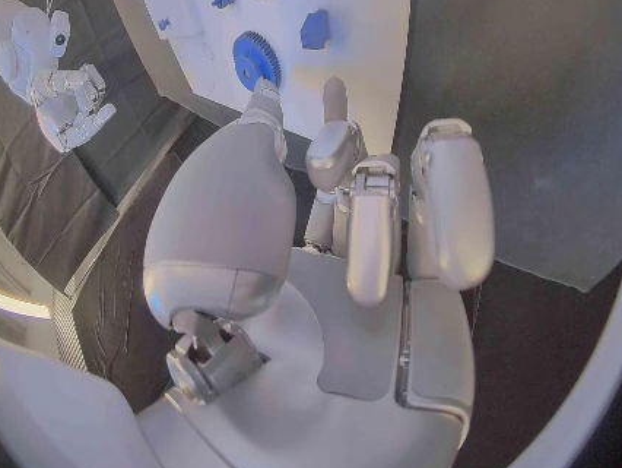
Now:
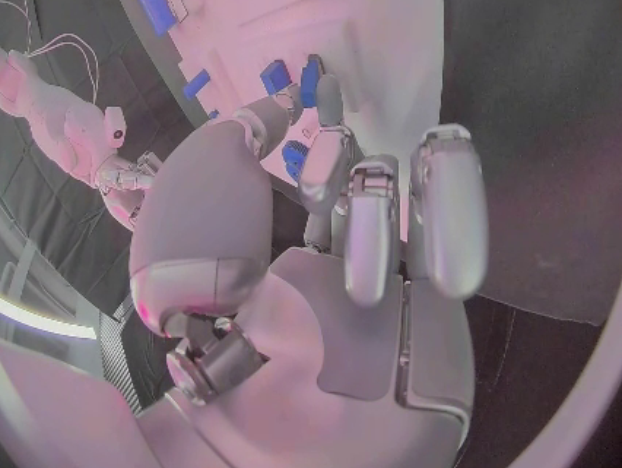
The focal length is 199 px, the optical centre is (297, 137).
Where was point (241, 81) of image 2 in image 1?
out of view
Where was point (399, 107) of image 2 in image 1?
out of view
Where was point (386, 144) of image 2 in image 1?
out of view
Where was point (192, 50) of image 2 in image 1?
out of view
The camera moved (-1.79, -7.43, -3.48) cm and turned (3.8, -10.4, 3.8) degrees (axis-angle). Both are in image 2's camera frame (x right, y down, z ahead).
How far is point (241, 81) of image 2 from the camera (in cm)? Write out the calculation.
Same point in image 1: out of view, so can't triangulate
Depth by eye ≈ 22.4 cm
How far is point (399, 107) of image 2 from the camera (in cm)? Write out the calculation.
Same point in image 1: out of view, so can't triangulate
Depth by eye ≈ 11.4 cm
